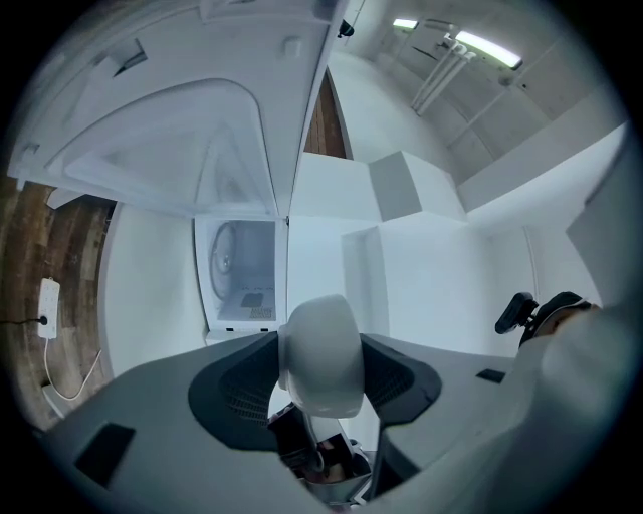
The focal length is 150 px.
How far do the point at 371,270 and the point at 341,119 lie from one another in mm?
1209

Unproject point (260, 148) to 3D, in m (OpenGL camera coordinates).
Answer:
(-0.034, 0.061, -0.071)

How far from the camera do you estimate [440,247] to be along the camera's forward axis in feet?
2.682

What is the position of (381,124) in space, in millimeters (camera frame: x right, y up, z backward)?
(541, 1191, -1049)

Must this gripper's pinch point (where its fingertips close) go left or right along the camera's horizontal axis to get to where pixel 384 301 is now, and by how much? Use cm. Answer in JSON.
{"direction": "right", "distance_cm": 29.2}

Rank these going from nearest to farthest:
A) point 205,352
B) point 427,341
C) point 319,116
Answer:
point 205,352 → point 427,341 → point 319,116

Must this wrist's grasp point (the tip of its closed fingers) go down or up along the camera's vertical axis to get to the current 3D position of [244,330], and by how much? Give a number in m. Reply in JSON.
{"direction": "down", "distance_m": 0.157}

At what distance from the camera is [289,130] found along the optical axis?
58 mm

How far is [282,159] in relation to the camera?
86mm

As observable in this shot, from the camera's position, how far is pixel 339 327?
9.7cm

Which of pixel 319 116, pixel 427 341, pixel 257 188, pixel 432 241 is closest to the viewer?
pixel 257 188

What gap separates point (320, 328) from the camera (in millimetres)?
94

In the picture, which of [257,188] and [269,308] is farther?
[269,308]

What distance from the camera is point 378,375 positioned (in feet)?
0.236

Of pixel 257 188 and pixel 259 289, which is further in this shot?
pixel 259 289

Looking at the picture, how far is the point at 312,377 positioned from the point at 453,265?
3.828 feet

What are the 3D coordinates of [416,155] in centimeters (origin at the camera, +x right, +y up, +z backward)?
(86.1, 92.4, -108.0)

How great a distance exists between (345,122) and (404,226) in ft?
3.011

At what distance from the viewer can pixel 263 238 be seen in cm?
59.0

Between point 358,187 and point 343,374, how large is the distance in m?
0.779

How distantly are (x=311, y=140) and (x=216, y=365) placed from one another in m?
1.293

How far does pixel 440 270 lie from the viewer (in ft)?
2.560

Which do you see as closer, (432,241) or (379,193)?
(379,193)

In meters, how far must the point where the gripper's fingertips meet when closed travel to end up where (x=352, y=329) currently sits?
0.019

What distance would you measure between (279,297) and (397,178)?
765 millimetres

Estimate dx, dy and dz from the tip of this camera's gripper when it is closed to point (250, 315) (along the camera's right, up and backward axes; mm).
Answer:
(-212, -117, -290)

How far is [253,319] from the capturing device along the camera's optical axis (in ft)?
1.261
